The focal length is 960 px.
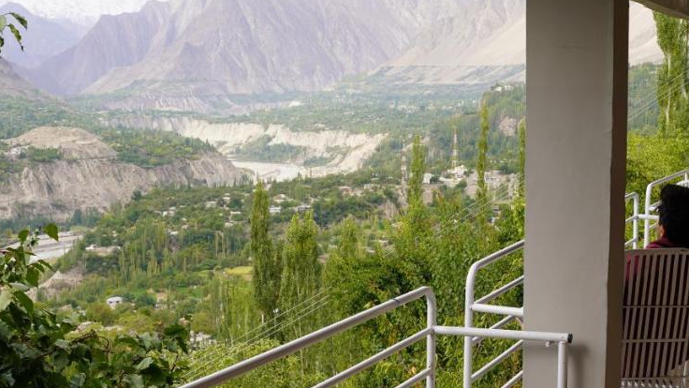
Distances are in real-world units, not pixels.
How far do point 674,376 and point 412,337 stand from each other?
1.14 metres

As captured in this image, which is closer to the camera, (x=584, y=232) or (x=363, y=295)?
(x=584, y=232)

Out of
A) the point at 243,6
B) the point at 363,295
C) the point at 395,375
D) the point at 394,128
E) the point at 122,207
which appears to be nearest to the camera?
the point at 395,375

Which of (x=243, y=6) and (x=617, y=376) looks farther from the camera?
(x=243, y=6)

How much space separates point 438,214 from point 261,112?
951 inches

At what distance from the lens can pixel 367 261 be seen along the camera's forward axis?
32010mm

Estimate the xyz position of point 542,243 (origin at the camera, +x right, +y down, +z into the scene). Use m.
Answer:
(0.67, 0.17, 3.24)

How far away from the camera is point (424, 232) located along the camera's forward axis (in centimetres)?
3771

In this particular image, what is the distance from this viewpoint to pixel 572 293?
321cm

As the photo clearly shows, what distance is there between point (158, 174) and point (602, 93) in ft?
130

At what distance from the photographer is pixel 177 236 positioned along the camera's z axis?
40434mm

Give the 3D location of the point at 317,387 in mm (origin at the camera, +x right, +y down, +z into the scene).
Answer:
(-74, 542, 2719)

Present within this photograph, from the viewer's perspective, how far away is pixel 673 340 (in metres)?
3.64

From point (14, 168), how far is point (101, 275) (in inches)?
321

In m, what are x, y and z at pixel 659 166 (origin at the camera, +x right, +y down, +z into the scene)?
(6.90, -0.60, 20.76)

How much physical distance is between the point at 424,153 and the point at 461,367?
1010 inches

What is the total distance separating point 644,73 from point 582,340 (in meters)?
38.1

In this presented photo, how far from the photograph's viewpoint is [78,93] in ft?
177

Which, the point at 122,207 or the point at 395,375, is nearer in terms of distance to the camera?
the point at 395,375

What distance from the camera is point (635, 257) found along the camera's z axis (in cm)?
374

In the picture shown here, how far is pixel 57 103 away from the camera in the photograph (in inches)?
1510

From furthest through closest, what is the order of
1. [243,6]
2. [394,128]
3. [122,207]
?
1. [243,6]
2. [394,128]
3. [122,207]

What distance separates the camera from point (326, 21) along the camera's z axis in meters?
72.8
